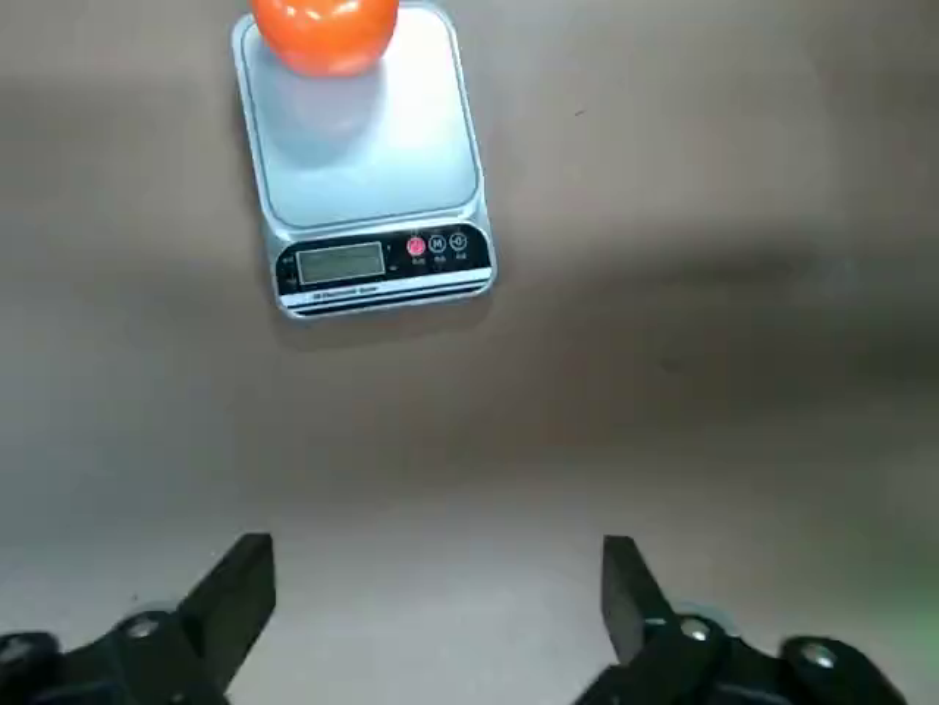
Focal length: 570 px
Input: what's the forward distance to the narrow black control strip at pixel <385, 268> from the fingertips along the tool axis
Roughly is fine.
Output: Around 233 millimeters to go.
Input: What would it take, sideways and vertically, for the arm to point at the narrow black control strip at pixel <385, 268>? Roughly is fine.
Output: Slide 53 millimeters left and 83 millimeters up.
